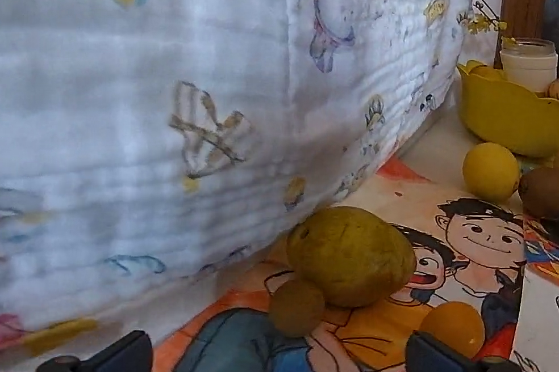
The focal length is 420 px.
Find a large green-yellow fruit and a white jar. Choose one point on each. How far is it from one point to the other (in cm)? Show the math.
Large green-yellow fruit: at (346, 250), depth ≈ 20.1 cm
White jar: at (529, 61), depth ≈ 43.4 cm
Gap in the image plane ≈ 36.5 cm
Depth gap = 43.4 − 20.1 = 23.3 cm
Straight-line distance = √(gap in the image plane² + depth gap²) = √(36.5² + 23.3²) = 43.3 cm
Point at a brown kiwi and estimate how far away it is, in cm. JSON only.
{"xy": [547, 191], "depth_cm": 32.7}
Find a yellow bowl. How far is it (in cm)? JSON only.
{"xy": [497, 110], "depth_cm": 46.8}
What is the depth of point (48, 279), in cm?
10.1
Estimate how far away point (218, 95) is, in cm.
11.9
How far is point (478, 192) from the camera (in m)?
0.367
